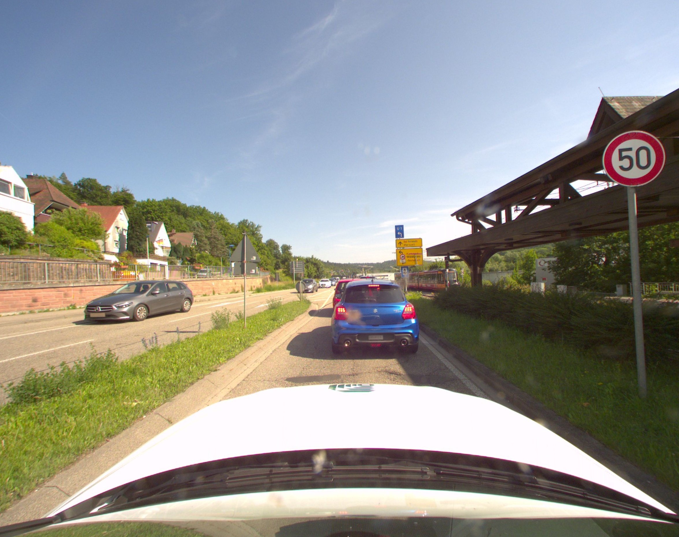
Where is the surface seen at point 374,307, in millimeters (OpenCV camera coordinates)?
(682, 741, 5310)

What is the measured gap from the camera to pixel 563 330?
510 centimetres

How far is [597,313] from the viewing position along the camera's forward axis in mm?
4527

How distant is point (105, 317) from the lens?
34.3ft

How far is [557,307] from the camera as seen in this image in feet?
17.4

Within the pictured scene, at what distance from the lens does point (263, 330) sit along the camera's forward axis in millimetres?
7444

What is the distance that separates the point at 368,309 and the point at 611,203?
187 inches

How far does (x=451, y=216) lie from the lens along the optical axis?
13.1 m

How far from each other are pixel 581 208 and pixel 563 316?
223cm

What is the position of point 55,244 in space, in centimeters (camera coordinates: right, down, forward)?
(-2084, -173, 2143)

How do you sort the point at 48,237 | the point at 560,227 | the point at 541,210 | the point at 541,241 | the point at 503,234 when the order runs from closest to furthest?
the point at 541,210, the point at 560,227, the point at 503,234, the point at 541,241, the point at 48,237

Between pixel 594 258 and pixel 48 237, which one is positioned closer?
pixel 48 237

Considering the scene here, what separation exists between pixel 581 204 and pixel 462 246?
5153 millimetres

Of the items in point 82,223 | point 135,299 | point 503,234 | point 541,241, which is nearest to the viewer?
point 503,234

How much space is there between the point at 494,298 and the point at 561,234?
272cm

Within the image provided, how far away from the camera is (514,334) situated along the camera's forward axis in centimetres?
611

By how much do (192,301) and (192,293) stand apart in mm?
477

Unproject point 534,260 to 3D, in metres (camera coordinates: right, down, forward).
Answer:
(43.03, -1.70, 60.70)

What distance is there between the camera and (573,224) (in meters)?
6.53

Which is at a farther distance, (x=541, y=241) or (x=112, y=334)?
(x=541, y=241)

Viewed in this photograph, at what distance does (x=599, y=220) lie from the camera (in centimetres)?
628

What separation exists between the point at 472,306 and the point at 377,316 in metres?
4.76

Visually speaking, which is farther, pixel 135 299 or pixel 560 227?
pixel 135 299
